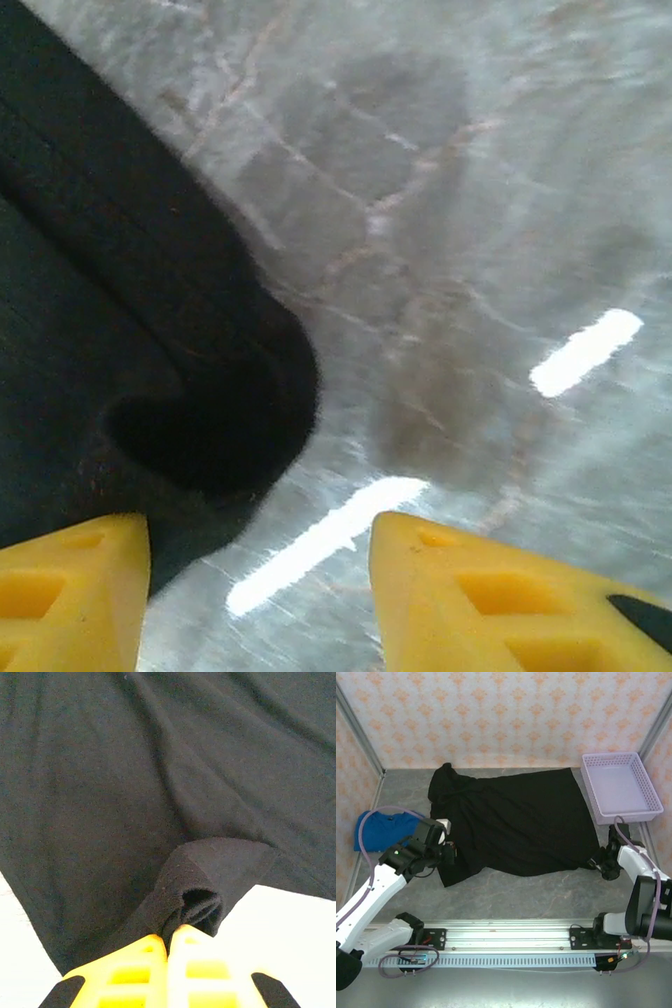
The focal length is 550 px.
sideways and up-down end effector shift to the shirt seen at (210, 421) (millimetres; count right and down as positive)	(-9, -11)
